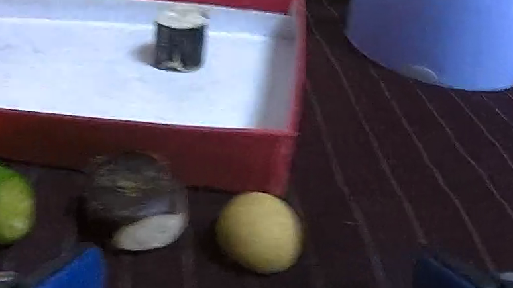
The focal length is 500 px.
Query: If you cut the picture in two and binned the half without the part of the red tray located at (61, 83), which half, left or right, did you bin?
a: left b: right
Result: b
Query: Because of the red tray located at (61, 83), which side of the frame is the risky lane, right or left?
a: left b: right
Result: a
